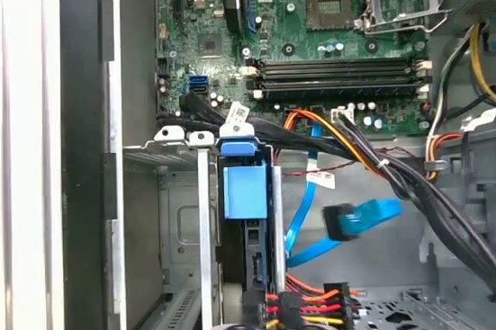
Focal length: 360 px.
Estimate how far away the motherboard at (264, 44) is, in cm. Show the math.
Actual size ≈ 24.3 cm
Opposite edges: (157, 44), (427, 44)
Size in pixels = 427 - 157 = 270 px
Distance = focal length × actual size / size in pixels = 360 × 24.3 / 270 = 32.4 cm
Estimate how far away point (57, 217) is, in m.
0.34
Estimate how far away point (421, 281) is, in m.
0.33
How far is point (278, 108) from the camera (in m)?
0.31
